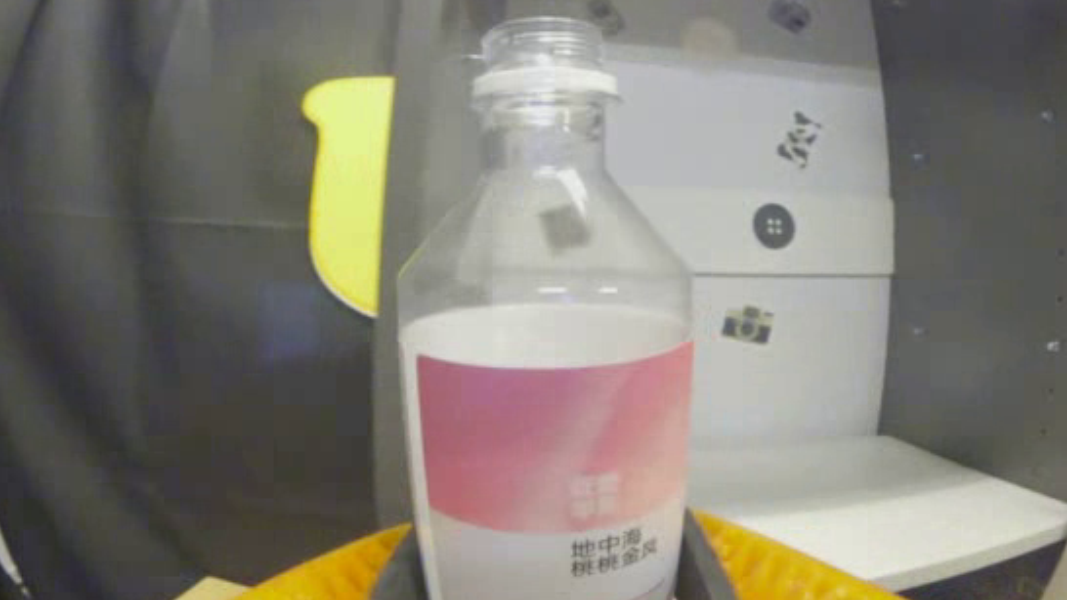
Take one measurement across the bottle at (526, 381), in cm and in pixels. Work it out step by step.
Real span ≈ 5.3 cm
Edges: (403, 388), (690, 373)
Span in pixels = √((690 − 403)² + (388 − 373)²) = 287 px
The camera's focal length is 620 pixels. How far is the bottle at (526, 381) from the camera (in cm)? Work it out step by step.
Depth = focal length × real span / span in pixels = 620 × 5.3 / 287 = 11.4 cm
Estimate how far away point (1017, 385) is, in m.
0.323
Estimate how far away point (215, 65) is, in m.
0.743
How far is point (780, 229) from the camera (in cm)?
51.7
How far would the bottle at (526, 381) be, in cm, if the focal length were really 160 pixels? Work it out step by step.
Depth = focal length × real span / span in pixels = 160 × 5.3 / 287 = 3.0 cm
